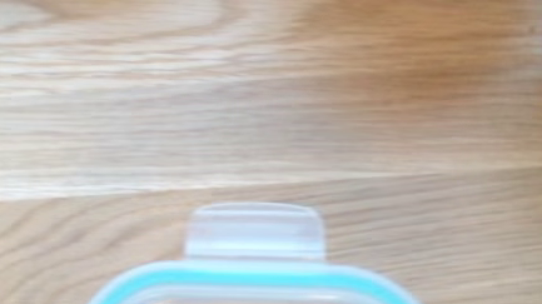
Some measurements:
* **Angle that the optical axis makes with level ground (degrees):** 72
